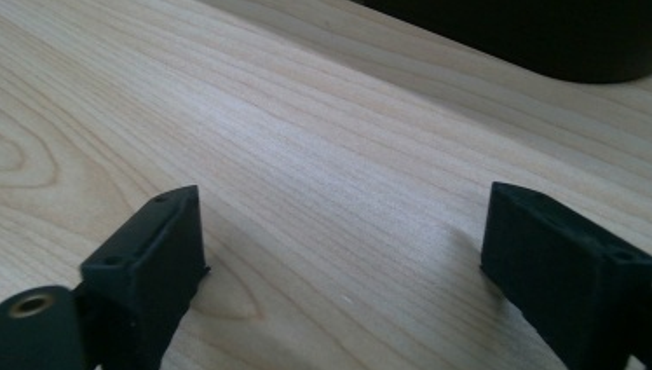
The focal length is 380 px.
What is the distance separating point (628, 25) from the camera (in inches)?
4.57

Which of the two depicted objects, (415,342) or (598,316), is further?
(415,342)

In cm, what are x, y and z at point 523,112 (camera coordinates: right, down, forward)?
(6.7, -2.5, 13.1)

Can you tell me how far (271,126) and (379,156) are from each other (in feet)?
0.122

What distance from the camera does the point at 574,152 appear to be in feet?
0.407

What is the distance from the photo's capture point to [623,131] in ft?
0.420

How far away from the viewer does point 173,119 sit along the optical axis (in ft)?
0.415

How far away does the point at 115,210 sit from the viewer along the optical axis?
0.111m

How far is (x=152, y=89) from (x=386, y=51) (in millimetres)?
87

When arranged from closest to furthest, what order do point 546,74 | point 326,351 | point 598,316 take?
point 598,316
point 326,351
point 546,74

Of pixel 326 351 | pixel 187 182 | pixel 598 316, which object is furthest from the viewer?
pixel 187 182

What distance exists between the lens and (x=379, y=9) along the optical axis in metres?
0.152

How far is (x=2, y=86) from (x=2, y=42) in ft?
0.078

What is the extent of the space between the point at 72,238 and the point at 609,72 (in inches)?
7.12

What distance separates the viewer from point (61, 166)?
117 millimetres

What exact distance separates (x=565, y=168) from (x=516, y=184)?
18 millimetres

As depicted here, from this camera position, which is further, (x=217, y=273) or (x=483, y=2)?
(x=483, y=2)

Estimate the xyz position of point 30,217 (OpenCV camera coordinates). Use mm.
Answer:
(-89, 10, 109)

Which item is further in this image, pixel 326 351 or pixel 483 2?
pixel 483 2

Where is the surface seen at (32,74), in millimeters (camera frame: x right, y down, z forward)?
(-109, -41, 134)

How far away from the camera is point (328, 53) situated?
5.59 inches

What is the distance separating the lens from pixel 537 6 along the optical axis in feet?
0.393

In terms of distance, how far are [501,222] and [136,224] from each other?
0.075 meters
